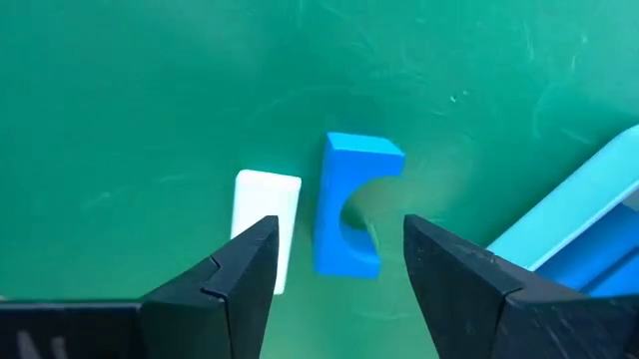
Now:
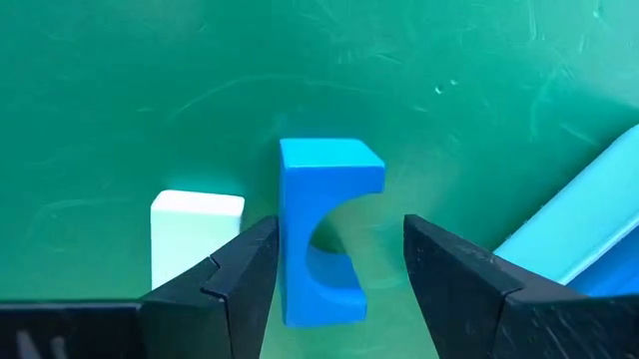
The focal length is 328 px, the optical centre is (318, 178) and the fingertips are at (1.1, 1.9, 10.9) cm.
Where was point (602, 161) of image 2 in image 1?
[597, 158]
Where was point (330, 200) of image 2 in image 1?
[359, 179]
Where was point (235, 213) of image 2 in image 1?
[294, 189]
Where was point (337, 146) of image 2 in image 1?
[370, 139]
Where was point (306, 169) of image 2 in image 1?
[342, 152]
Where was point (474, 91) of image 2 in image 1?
[483, 99]
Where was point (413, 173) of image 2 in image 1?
[432, 164]
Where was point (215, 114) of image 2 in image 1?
[283, 114]
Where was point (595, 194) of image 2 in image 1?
[587, 185]
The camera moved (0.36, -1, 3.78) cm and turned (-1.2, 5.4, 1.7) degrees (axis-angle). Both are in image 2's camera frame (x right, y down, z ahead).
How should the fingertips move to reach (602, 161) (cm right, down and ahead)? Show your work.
Match in image 1: (597, 158)
Lens distortion: small
Without the rotation = (597, 158) rotated by (1.2, -5.4, -1.7) degrees = (547, 145)
Disparity in x = 547 - 602 = -55 px
Pixels from centre = 547 - 318 = 229 px
Depth = (focal length * move right - pixels from centre * move ahead) / disparity = (328 * 0.36 - 229 * 3.78) / (-55) = (118.08 - 865.62) / (-55) = -747.54 / (-55) = 13.6 cm
Right of the camera = (x - centre x) * depth / focal length = (602 - 318) * 13.6 / 328 = 11.8 cm
Down from the camera = (y - centre y) * depth / focal length = (161 - 178) * 13.6 / 328 = -0.7 cm
From the fingertips = (right, down, depth) - fingertips = (11.8, -0.7, 13.6) - (1.1, 1.9, 10.9) = (10.7, -2.6, 2.7) cm
Between the fingers? no
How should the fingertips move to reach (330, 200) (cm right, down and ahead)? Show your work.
Match in image 1: (359, 179)
Lens distortion: small
Without the rotation = (359, 179) rotated by (1.2, -5.4, -1.7) degrees = (328, 171)
Disparity in y = 171 - 200 = -29 px
Pixels from centre = 171 - 178 = -7 px
Depth = (focal length * move down - pixels from centre * move ahead) / disparity = (328 * (-1) - (-7) * 3.78) / (-29) = (-328 - (-26.46)) / (-29) = -301.54 / (-29) = 10.4 cm
Right of the camera = (x - centre x) * depth / focal length = (330 - 318) * 10.4 / 328 = 0.4 cm
Down from the camera = (y - centre y) * depth / focal length = (200 - 178) * 10.4 / 328 = 0.7 cm
From the fingertips = (right, down, depth) - fingertips = (0.4, 0.7, 10.4) - (1.1, 1.9, 10.9) = (-0.7, -1.2, -0.5) cm
Between the fingers? maybe
